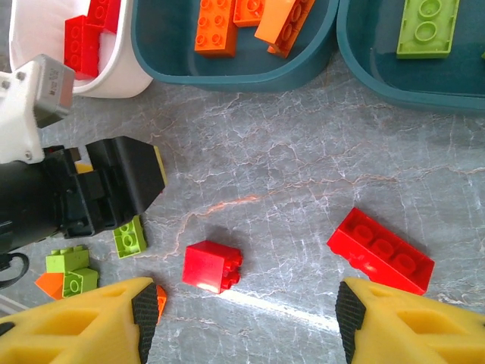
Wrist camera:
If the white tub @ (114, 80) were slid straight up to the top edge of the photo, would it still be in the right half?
No.
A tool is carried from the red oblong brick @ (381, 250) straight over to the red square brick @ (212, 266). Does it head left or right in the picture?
Left.
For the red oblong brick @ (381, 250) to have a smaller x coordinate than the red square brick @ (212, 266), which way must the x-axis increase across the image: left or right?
Left.
